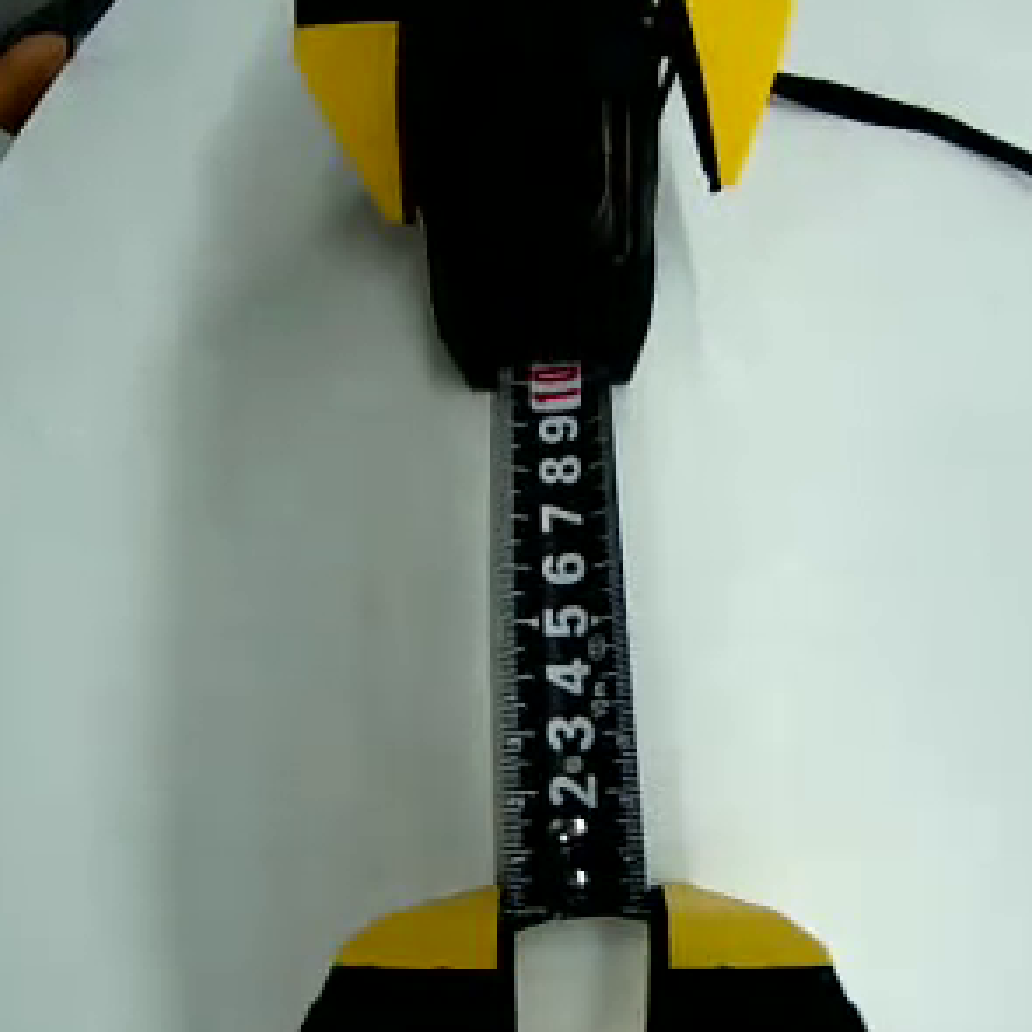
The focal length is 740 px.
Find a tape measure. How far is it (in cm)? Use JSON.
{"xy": [568, 799], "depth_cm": 11.9}
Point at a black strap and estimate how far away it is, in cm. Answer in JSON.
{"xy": [809, 92], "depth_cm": 18.7}
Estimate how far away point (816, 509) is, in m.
0.148
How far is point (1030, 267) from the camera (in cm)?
16.8
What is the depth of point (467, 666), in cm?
14.1
